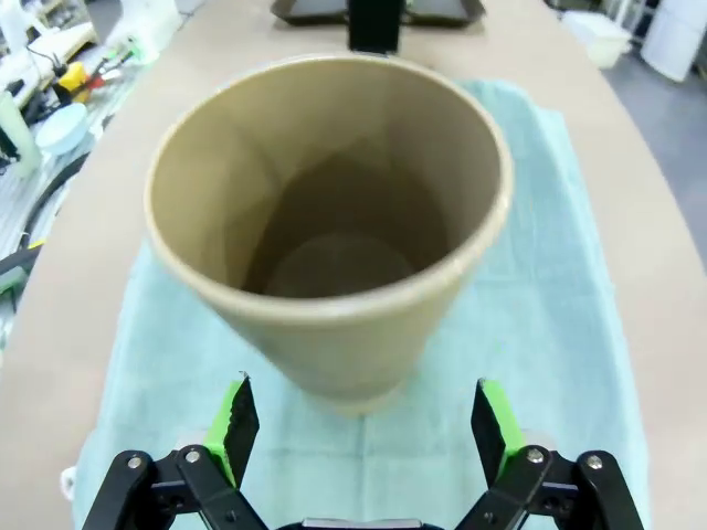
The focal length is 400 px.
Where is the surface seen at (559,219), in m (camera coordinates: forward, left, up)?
(0.258, -0.142, 0.039)

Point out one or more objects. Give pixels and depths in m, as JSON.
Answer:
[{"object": "cup", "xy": [331, 231], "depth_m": 0.171}]

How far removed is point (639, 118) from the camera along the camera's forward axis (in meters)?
1.709

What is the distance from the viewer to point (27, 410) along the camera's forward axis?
0.211 metres

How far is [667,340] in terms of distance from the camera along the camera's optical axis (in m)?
0.222

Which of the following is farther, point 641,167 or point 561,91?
point 561,91

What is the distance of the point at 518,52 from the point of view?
0.405 meters

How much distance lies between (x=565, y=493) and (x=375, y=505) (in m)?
0.126

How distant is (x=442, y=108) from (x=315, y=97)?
0.040 meters

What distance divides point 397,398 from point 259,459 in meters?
0.083

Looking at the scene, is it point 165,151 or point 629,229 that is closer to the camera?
point 165,151

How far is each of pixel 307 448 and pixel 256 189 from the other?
139 millimetres

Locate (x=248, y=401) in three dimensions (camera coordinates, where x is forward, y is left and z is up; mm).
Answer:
(127, 37, -43)

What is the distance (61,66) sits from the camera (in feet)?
1.907

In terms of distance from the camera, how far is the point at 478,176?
0.323ft

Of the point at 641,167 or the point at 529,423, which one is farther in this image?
the point at 641,167

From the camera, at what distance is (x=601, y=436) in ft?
0.598

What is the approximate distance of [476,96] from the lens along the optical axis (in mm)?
322
